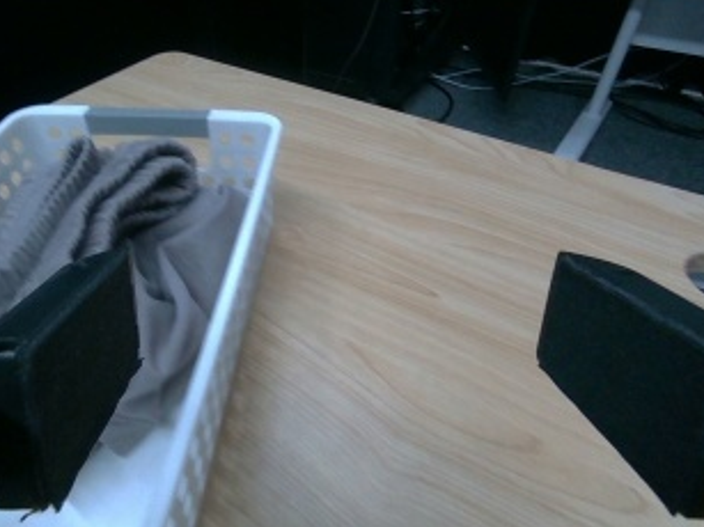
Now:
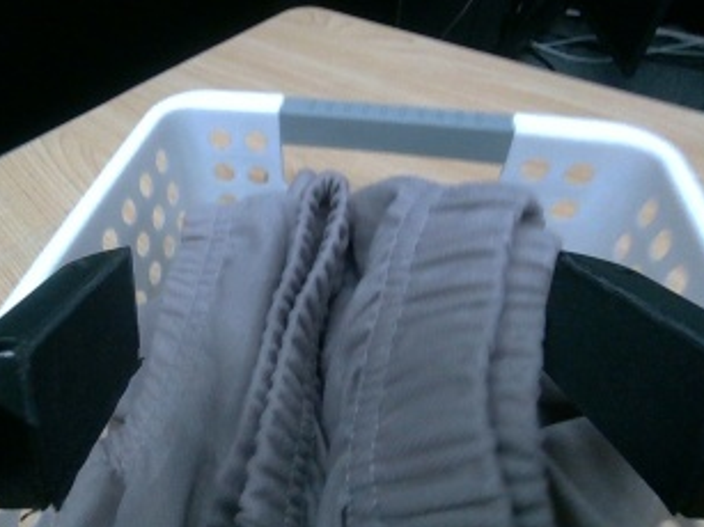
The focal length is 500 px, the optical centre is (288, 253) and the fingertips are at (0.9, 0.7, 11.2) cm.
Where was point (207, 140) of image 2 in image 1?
[47, 133]
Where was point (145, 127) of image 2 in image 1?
[2, 125]
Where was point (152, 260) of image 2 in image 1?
[11, 203]
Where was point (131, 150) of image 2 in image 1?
out of view
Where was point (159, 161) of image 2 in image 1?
[15, 145]
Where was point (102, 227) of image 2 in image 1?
out of view
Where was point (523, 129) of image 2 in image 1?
[212, 116]
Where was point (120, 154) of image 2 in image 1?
out of view
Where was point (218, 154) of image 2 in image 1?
[55, 141]
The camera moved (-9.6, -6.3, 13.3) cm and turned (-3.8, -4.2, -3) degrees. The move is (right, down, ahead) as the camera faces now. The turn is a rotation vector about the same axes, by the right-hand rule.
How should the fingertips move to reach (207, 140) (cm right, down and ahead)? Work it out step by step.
Match in image 1: (47, 133)
Lens distortion: small
With the camera's turn undone = (47, 133) rotated by (3.8, 4.2, 3) degrees = (94, 90)
Disparity in x = 94 − 207 = -113 px
Pixels from centre = 94 − 288 = -194 px
Depth = (focal length × move right − pixels from centre × move ahead) / disparity = (500 × (-9.6) − (-194) × 13.3) / (-113) = (-4800 − (-2580.2)) / (-113) = -2219.8 / (-113) = 19.6 cm
Right of the camera = (x − centre x) × depth / focal length = (207 − 288) × 19.6 / 500 = -3.2 cm
Down from the camera = (y − centre y) × depth / focal length = (140 − 253) × 19.6 / 500 = -4.4 cm
Offset = (right, down, depth) − fingertips = (-3.2, -4.4, 19.6) − (0.9, 0.7, 11.2) = (-4.1, -5.1, 8.4) cm
Would closing now pinch that exact spot? no
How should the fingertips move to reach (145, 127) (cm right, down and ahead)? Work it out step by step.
Match in image 1: (2, 125)
Lens distortion: small
With the camera's turn undone = (2, 125) rotated by (3.8, 4.2, 3) degrees = (51, 81)
Disparity in x = 51 − 145 = -94 px
Pixels from centre = 51 − 288 = -237 px
Depth = (focal length × move right − pixels from centre × move ahead) / disparity = (500 × (-9.6) − (-237) × 13.3) / (-94) = (-4800 − (-3152.1)) / (-94) = -1647.9 / (-94) = 17.5 cm
Right of the camera = (x − centre x) × depth / focal length = (145 − 288) × 17.5 / 500 = -5.0 cm
Down from the camera = (y − centre y) × depth / focal length = (127 − 253) × 17.5 / 500 = -4.4 cm
Offset = (right, down, depth) − fingertips = (-5.0, -4.4, 17.5) − (0.9, 0.7, 11.2) = (-5.9, -5.1, 6.3) cm
Would closing now pinch that exact spot? no
